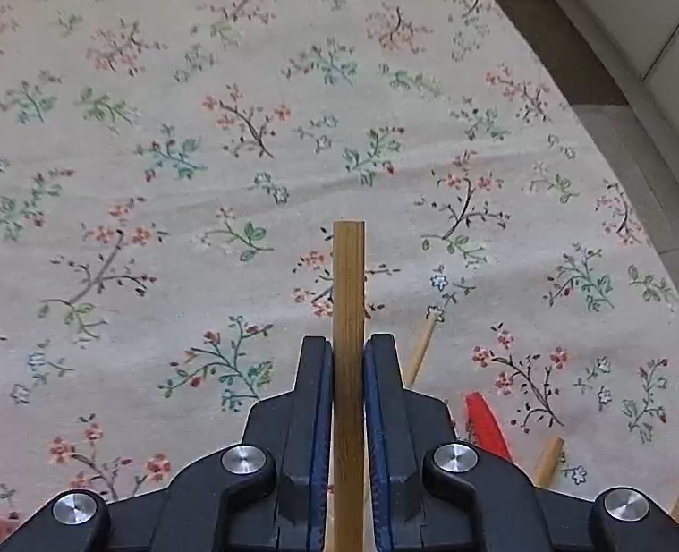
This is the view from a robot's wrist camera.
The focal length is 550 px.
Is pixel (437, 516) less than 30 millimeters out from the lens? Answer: no
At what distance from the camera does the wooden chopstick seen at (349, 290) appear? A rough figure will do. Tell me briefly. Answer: Roughly 126 millimeters from the viewpoint.
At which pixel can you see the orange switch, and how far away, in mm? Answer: The camera can't see the orange switch from here.
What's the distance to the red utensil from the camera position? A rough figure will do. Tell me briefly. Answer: About 247 millimeters.
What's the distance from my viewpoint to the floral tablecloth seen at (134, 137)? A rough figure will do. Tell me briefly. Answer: 302 millimeters, roughly.
